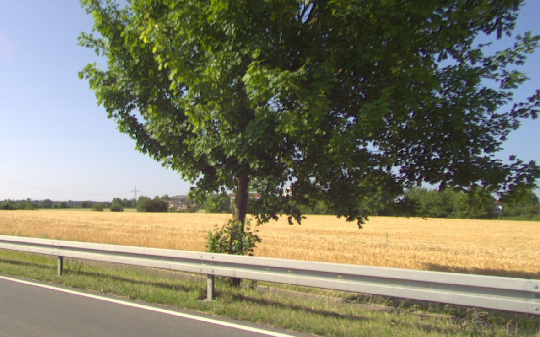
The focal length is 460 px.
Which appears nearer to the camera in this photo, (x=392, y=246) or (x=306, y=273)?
(x=306, y=273)

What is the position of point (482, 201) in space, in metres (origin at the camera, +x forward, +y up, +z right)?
(9.73, -0.66, 4.09)

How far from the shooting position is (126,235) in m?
25.2

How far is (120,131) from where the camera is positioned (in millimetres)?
9027

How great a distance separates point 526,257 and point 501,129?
12.1 metres

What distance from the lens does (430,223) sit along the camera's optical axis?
58382 millimetres

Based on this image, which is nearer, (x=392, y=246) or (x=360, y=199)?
(x=360, y=199)

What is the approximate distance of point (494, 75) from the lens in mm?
7833

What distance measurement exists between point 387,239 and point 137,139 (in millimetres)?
21489

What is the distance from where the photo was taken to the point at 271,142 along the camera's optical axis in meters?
7.01

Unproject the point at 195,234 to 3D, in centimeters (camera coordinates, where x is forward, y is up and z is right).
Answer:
(2556, -367, -423)

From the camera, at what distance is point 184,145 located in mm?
8508

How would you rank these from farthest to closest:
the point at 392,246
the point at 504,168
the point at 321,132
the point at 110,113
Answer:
the point at 392,246 > the point at 504,168 > the point at 110,113 > the point at 321,132

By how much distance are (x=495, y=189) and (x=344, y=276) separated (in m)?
6.77

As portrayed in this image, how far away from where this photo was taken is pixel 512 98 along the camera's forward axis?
26.7 ft

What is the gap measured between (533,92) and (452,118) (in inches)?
73.9

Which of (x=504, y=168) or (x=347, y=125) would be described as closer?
(x=347, y=125)

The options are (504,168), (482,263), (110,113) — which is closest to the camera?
(110,113)

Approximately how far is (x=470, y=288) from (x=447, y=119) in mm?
6295

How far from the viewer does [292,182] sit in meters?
10.8

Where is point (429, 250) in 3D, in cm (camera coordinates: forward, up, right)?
(2064, -345, 665)

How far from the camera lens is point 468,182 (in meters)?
9.20

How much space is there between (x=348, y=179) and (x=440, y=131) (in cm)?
195
